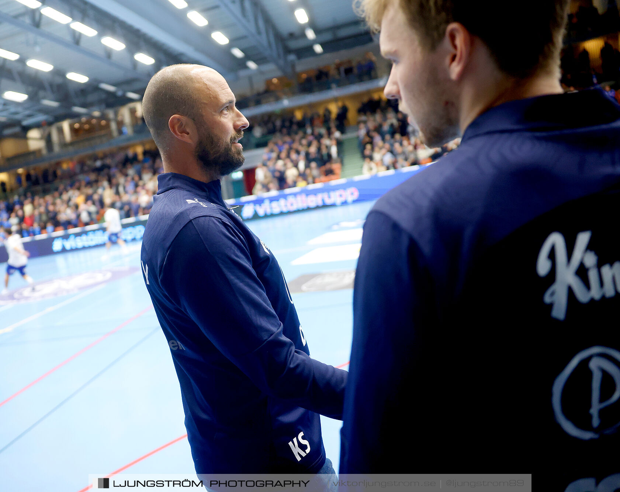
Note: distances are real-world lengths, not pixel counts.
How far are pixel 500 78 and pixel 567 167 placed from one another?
0.19 meters

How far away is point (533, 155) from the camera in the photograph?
634mm

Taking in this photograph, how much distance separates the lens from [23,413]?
4.25 meters

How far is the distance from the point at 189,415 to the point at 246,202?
16586 millimetres

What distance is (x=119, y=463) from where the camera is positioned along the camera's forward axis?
123 inches

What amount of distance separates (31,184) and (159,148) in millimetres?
33068

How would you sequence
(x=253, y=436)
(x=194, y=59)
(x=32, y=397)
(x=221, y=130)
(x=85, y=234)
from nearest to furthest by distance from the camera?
(x=253, y=436) < (x=221, y=130) < (x=32, y=397) < (x=85, y=234) < (x=194, y=59)

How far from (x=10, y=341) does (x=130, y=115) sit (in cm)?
2575

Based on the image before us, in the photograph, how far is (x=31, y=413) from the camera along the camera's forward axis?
423 centimetres

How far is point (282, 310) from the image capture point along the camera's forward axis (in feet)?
5.00

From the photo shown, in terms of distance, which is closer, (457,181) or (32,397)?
(457,181)

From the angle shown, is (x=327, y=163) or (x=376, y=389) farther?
(x=327, y=163)

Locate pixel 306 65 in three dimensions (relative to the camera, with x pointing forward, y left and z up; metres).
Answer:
(28.42, 0.22, 11.77)

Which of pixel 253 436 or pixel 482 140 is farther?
pixel 253 436

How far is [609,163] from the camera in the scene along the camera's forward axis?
0.65 metres

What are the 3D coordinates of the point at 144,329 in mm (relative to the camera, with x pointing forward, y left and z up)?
(6215, 2373, -1187)

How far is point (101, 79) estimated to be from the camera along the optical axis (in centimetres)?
2480

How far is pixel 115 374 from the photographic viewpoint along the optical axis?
15.5 feet

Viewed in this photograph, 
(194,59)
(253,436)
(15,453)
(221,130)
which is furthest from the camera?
(194,59)

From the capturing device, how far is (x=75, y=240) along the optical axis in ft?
61.3

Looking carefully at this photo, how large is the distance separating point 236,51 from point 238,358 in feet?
83.2

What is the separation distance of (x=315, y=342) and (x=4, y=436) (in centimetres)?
293

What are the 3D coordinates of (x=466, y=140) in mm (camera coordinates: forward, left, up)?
(702, -253, 170)
